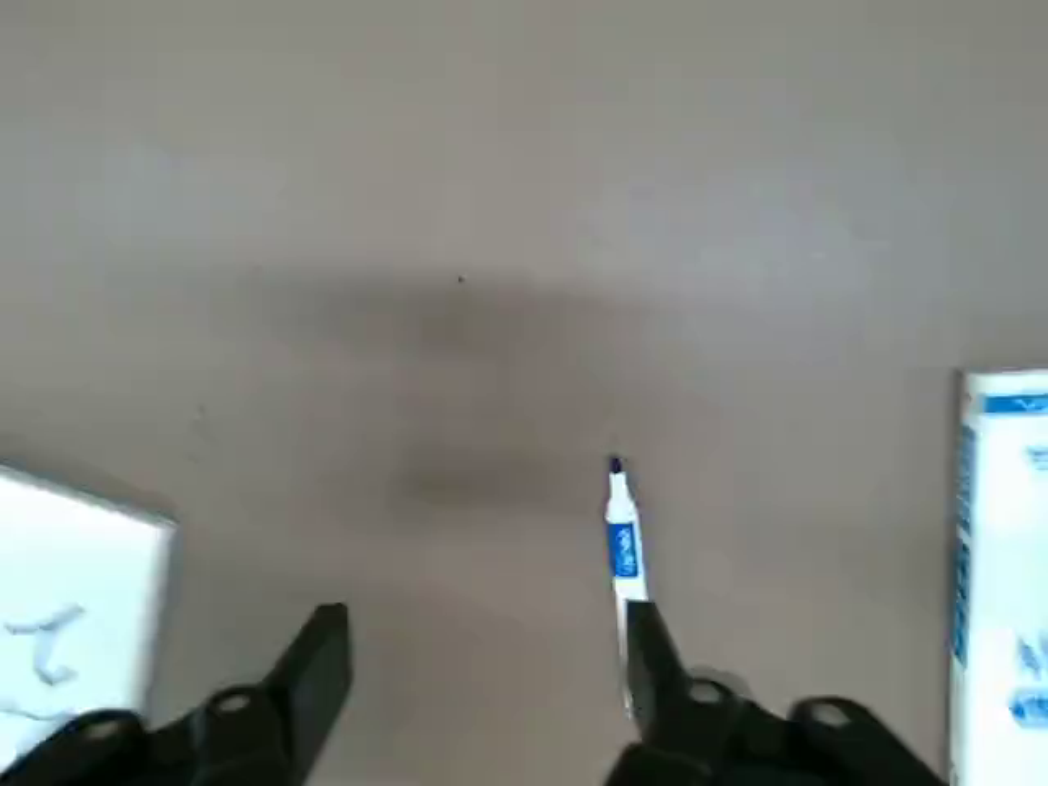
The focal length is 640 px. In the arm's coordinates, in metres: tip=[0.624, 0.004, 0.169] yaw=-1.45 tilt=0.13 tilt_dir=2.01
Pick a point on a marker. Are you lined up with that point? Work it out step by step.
Marker: pixel (624, 519)
Going straight down, the gripper lands at: (551, 455)
Error right in the image ≈ 0.037 m
Error up in the image ≈ -0.030 m
Image right, in the arm's axes = (cos(yaw), sin(yaw)) = (cos(-1.45), sin(-1.45)) = (0.121, -0.993)
Image up, in the arm's axes = (-sin(yaw), cos(yaw)) = (0.993, 0.121)
Move = error right × image right + error up × image up = 0.037 × (0.121, -0.993) + (-0.030) × (0.993, 0.121) = (-0.025, -0.040) m
New position = tip + move = (0.624, 0.004) + (-0.025, -0.040) = (0.599, -0.036) m
Length of the move = √((-0.025)² + (-0.040)²) = 0.047 m
Lined up (within 0.02 m)? 0.047 ≥ 0.02, so no
